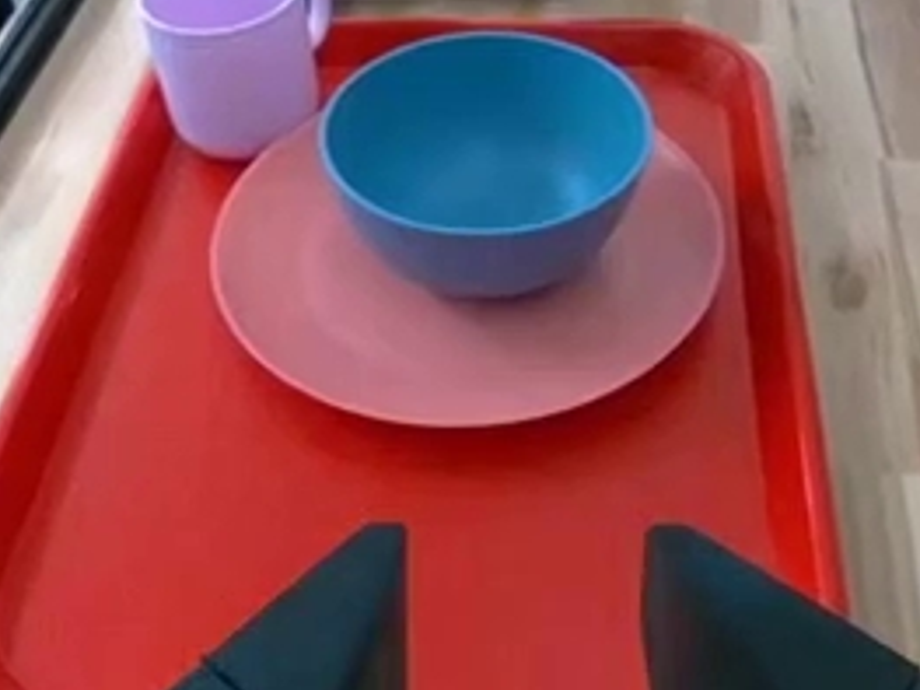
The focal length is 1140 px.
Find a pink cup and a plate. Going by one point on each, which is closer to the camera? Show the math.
Pink cup: pixel (232, 5), depth ≈ 61.1 cm
Plate: pixel (418, 359), depth ≈ 52.1 cm
Depths: 52.1 < 61.1
Closer: plate
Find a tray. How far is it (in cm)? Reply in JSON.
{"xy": [169, 481], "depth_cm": 49.1}
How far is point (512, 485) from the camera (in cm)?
48.0
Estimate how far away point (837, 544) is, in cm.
43.5
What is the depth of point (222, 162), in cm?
62.6
